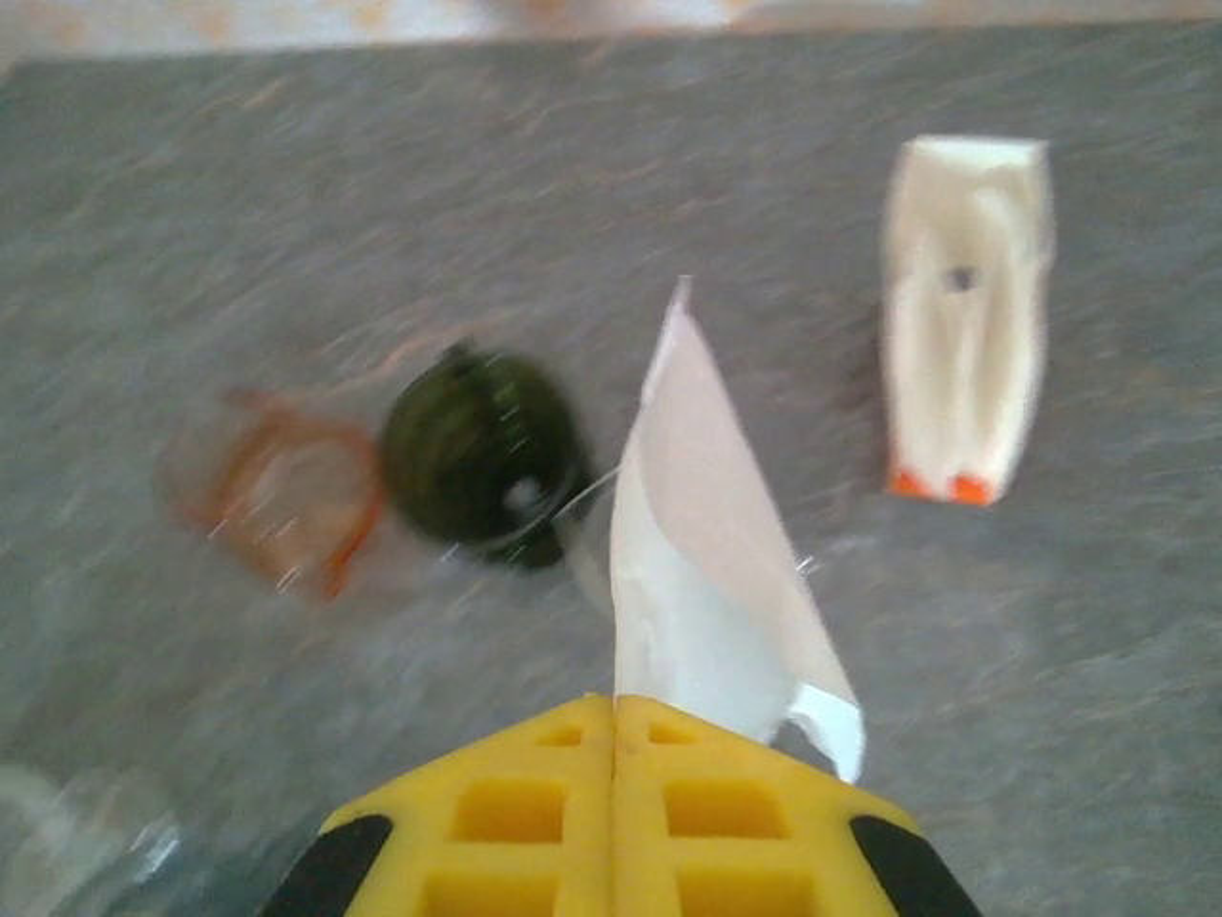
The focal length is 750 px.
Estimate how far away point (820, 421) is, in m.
0.43
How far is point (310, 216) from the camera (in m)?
0.55
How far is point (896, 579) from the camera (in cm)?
39.4
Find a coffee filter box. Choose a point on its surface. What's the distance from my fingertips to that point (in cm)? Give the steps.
Where the fingertips would meet: at (621, 733), depth ≈ 9.3 cm
Coffee filter box: at (963, 344), depth ≈ 33.0 cm
Ahead = object depth - fingertip depth = 33.0 - 9.3 = 23.7 cm
Right of the fingertips ≈ 15.3 cm
Down from the fingertips ≈ -8.3 cm
Straight-line distance = √(ahead² + right² + down²) = √(23.7² + 15.3² + (-8.3)²) = 29.4 cm
